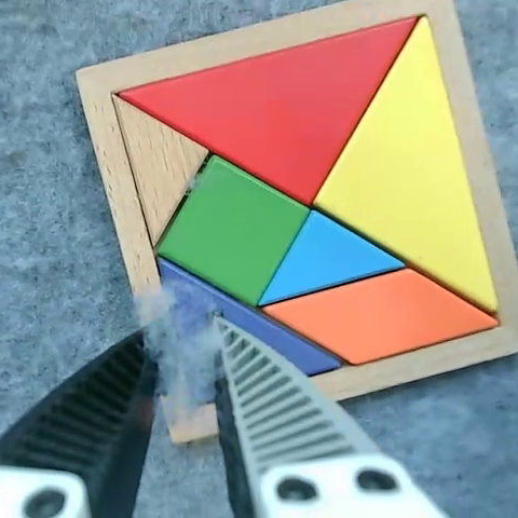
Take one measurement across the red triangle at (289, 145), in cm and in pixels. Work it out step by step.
Actual size: about 4.7 cm
Endpoints: (266, 54), (304, 201)
Apparent size = sqrt((304 - 266)^2 + (201 - 54)^2) = 152 px
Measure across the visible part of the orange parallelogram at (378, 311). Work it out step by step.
Actual size: about 2.5 cm
Endpoints: (370, 279), (391, 356)
Apparent size = sqrt((391 - 370)^2 + (356 - 279)^2) = 80 px
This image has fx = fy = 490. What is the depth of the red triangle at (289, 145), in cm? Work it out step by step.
Depth = focal length * actual size / apparent size = 490 * 4.7 / 152 = 15.2 cm
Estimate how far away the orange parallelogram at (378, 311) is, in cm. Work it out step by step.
Depth = focal length * actual size / apparent size = 490 * 2.5 / 80 = 15.3 cm
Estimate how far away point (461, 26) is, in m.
0.162
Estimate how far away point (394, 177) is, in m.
0.152
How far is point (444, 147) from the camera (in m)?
0.152
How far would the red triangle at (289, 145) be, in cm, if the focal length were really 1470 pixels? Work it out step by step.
Depth = focal length * actual size / apparent size = 1470 * 4.7 / 152 = 45.5 cm
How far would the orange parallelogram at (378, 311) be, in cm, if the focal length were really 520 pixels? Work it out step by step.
Depth = focal length * actual size / apparent size = 520 * 2.5 / 80 = 16.2 cm
